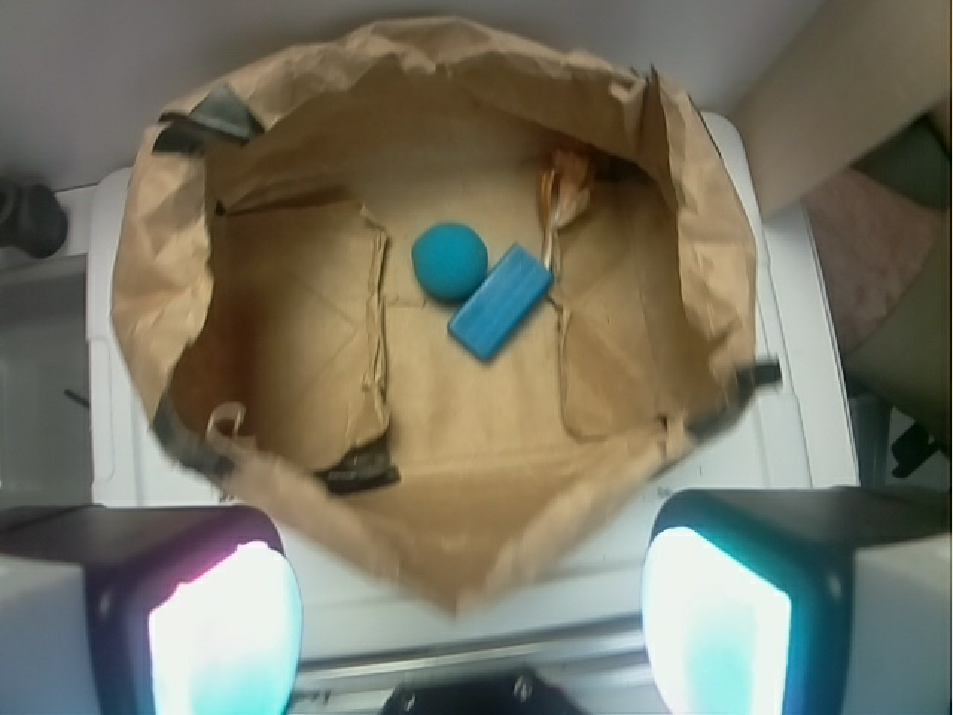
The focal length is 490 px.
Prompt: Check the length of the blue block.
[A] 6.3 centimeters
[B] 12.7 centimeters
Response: A

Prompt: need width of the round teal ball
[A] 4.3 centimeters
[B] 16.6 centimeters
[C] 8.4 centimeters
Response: A

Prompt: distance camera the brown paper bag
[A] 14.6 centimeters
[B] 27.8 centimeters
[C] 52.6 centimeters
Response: B

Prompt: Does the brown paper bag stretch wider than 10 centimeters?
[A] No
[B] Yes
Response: B

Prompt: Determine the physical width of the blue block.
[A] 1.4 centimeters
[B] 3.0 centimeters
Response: B

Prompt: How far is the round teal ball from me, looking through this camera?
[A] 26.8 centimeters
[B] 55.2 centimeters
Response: A

